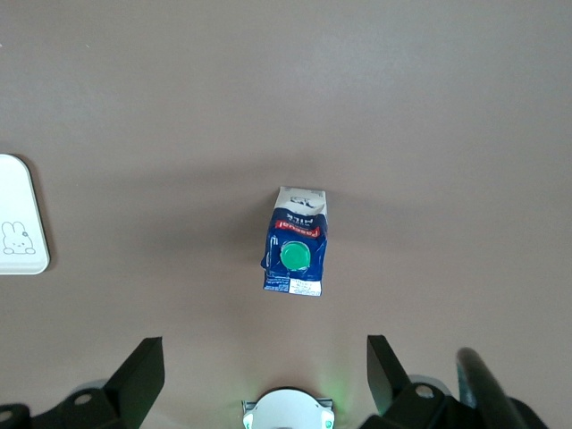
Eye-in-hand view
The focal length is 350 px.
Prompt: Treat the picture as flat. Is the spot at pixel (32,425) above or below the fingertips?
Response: Below

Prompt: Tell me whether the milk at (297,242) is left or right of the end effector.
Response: Right

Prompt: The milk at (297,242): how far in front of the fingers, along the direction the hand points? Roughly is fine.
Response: 231mm

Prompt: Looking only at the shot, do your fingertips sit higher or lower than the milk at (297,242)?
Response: Lower

